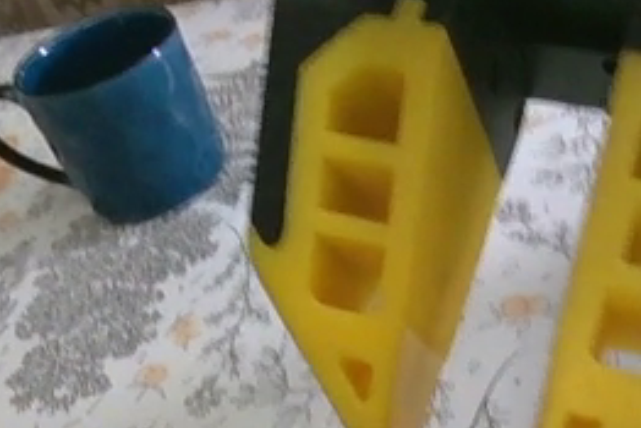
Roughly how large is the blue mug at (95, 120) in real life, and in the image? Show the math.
Physical span ≈ 11.1 cm
Edges: (58, 35), (139, 221)
Apparent span = √((139 - 58)² + (221 - 35)²) = 203 px
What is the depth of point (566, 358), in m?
0.124
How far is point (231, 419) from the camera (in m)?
0.391
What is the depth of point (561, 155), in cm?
47.1
